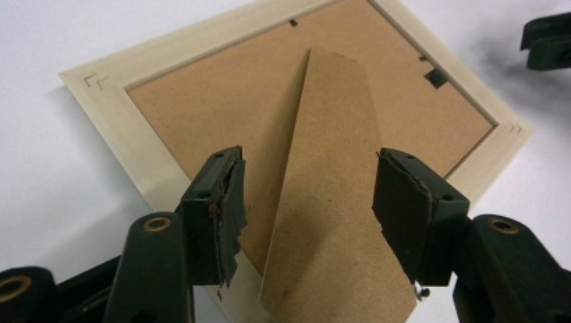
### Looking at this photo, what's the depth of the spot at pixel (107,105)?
16.0 centimeters

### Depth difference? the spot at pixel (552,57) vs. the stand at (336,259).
11.9 centimeters

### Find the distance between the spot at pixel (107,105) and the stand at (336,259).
14.1 centimeters

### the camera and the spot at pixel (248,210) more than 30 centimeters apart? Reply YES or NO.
NO

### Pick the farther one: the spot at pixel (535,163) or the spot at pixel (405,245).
The spot at pixel (535,163)

